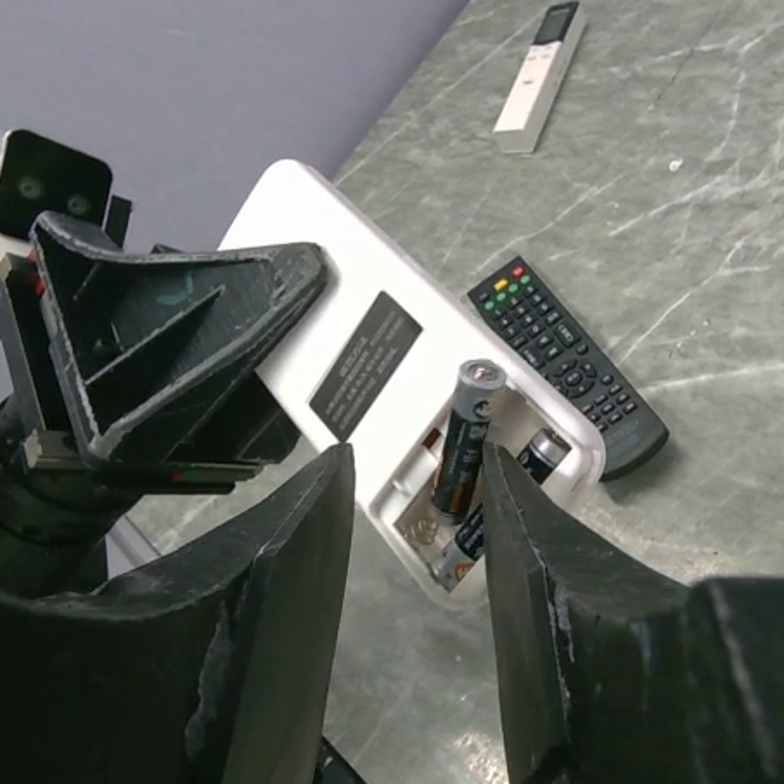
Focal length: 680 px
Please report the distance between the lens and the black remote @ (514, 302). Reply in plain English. Somewhere near 45.6 cm.
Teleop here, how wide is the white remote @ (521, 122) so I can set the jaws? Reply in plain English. roughly 3.5 cm
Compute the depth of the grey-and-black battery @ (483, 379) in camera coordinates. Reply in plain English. About 13.5 cm.
